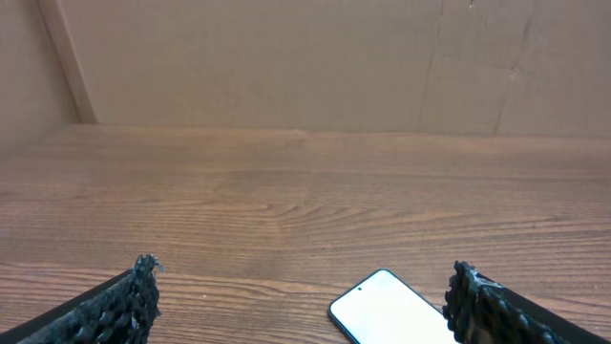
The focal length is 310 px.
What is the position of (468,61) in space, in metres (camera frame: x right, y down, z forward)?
(0.284, -0.195, 0.540)

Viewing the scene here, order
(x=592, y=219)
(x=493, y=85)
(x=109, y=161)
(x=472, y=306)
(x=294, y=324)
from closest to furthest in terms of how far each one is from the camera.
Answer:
1. (x=472, y=306)
2. (x=294, y=324)
3. (x=592, y=219)
4. (x=109, y=161)
5. (x=493, y=85)

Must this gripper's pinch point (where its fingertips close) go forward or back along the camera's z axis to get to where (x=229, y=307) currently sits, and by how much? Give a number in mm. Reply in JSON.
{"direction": "forward", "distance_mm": 182}

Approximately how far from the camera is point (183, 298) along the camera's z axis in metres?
0.284

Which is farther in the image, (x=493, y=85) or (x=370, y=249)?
(x=493, y=85)

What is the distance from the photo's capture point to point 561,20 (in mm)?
499

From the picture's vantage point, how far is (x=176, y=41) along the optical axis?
56.4cm

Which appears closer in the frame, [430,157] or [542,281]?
[542,281]

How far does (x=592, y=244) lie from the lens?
1.114 ft

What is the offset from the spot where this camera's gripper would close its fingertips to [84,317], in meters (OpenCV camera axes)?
(-0.047, -0.002, -0.029)

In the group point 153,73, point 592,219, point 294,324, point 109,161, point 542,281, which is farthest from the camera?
point 153,73

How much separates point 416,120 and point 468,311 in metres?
0.558

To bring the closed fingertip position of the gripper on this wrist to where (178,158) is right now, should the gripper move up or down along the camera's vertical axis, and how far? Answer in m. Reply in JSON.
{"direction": "up", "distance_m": 0.058}

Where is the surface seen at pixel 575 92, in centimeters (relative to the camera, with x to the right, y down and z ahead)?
(48.1, -14.4, 54.9)

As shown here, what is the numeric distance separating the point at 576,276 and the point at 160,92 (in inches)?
27.09

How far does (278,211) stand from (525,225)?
30.1 centimetres

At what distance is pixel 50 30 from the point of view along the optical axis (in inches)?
22.71

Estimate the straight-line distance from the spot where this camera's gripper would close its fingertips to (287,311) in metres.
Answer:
0.199

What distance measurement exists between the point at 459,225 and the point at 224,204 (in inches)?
11.57

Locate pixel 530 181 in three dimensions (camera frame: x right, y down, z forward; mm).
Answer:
(330, 12, 453)

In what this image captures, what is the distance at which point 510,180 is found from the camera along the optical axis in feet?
1.496

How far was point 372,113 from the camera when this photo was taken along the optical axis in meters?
0.599

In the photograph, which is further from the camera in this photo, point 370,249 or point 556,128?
point 556,128

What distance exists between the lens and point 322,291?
290 millimetres

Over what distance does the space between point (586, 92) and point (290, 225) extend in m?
0.584

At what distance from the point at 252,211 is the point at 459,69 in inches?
17.32

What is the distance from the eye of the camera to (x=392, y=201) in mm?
413
